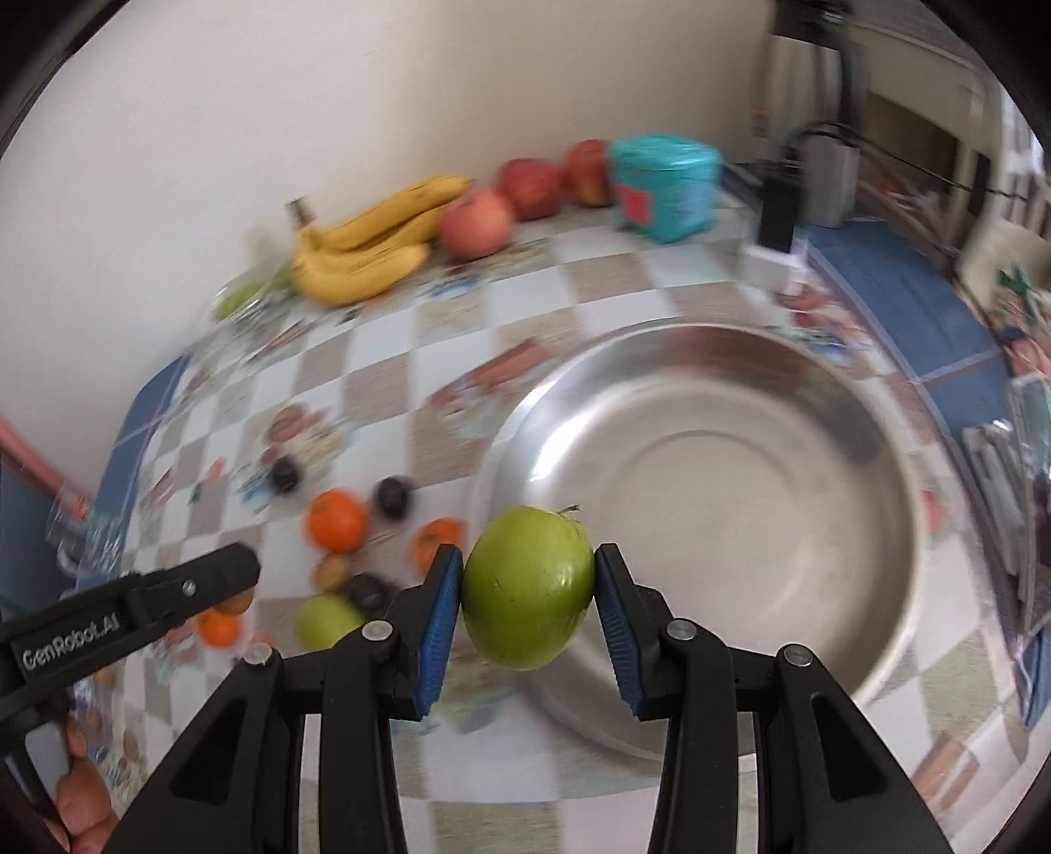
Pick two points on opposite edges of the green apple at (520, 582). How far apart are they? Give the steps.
True size ≈ 3.5 cm
Endpoints: (469, 557), (583, 614)
Size in the image = √((583 − 469)² + (614 − 557)²) = 127 px
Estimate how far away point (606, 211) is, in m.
0.361
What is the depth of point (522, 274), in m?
0.323
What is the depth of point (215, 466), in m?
0.312
